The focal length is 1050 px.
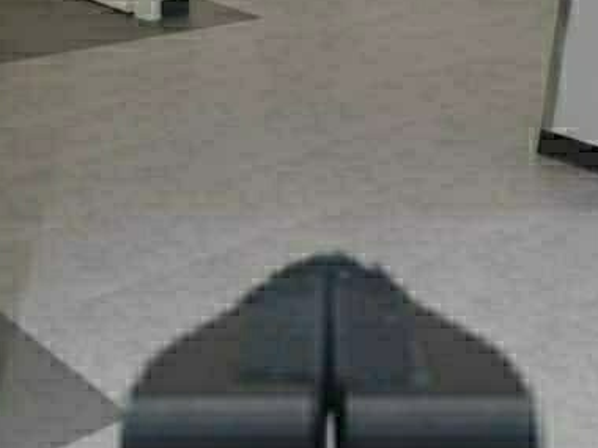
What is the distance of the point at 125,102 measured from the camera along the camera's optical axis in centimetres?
385.0

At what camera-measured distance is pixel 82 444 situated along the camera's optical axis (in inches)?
79.38

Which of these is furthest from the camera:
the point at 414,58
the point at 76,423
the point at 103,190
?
the point at 414,58

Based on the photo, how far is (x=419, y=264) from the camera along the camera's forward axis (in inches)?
106.96

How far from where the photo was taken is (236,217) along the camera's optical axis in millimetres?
2961

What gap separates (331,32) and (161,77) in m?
1.062

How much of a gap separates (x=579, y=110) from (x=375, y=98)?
906mm

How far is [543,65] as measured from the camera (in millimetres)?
4432

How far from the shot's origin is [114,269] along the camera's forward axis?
266.2cm

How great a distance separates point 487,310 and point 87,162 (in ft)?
4.738

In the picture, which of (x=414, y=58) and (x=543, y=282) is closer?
(x=543, y=282)

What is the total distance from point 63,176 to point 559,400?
1718 mm

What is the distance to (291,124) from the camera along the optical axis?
3.683 m

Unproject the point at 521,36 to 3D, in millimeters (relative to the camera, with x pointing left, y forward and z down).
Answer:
(-1051, 4894, -887)

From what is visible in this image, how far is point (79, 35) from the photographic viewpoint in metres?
4.682

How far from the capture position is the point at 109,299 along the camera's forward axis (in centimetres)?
252.8

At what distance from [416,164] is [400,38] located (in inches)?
62.31

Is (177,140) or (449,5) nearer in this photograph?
(177,140)

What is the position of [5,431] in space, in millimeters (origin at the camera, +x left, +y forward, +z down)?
(572, 2047, 406)

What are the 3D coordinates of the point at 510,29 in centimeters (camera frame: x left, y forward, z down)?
(-102.3, 501.3, -94.6)

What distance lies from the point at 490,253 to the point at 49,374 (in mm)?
1205

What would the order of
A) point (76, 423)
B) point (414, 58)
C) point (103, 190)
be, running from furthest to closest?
point (414, 58)
point (103, 190)
point (76, 423)

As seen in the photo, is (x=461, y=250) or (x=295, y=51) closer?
(x=461, y=250)
